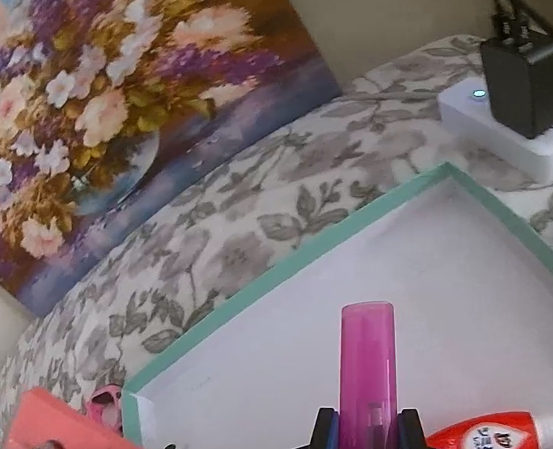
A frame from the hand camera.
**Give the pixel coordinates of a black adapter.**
[523, 96]

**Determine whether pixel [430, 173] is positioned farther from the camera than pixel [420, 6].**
Nope.

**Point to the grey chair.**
No grey chair in view, so I can't say.

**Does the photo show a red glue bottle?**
Yep.

